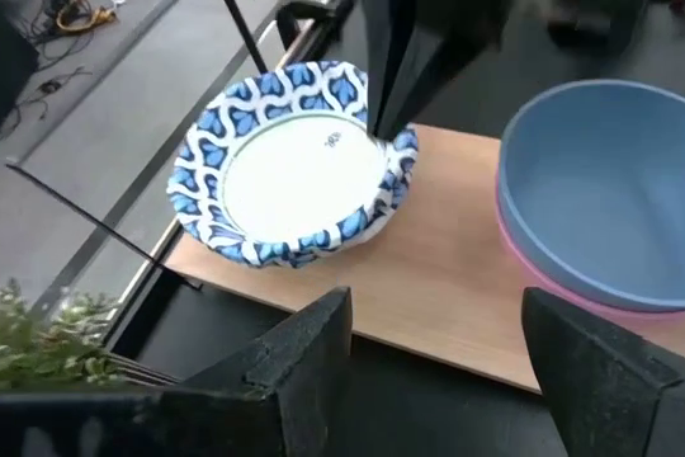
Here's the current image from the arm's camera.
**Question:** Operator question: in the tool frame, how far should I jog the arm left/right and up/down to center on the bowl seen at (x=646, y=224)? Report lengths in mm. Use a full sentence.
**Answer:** The gripper should go 151 millimetres to the right and 31 millimetres down.

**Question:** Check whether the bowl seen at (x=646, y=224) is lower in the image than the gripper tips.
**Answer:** No.

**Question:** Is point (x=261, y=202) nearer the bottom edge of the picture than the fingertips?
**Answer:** No.

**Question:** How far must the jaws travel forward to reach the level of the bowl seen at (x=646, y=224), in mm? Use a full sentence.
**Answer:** The fingertips would draw even with the bowl seen at (x=646, y=224) after a forward move of 158 millimetres.

